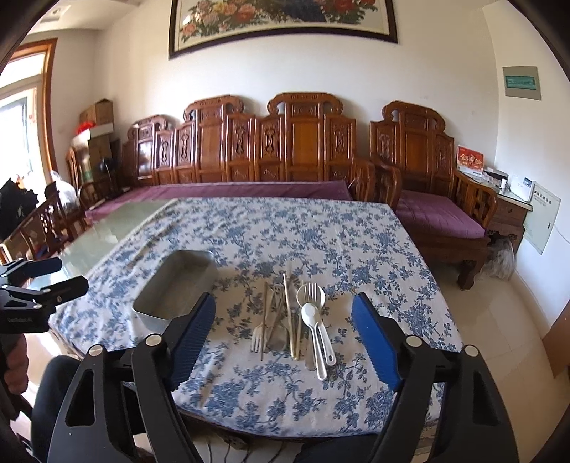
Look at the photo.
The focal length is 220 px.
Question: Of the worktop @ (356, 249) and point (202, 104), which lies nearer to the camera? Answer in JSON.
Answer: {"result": "worktop @ (356, 249)"}

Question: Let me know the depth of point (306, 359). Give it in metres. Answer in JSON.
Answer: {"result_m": 0.32}

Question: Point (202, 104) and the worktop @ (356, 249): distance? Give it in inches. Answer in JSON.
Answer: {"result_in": 63}

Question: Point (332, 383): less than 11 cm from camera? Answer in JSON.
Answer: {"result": false}

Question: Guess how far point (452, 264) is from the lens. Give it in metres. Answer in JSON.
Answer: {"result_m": 1.24}

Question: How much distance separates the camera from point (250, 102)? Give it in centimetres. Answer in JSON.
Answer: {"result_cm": 139}

